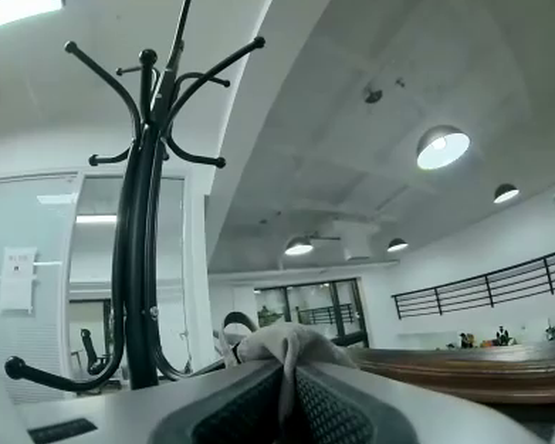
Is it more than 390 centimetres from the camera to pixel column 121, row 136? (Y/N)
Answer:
N.
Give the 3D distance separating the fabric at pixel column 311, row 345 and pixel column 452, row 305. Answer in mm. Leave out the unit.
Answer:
5994
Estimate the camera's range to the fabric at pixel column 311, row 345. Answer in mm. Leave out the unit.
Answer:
95
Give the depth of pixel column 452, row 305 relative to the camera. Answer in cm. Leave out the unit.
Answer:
397.5
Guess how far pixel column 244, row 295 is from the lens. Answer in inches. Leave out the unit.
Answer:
183.5
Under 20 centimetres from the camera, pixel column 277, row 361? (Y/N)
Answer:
Y.
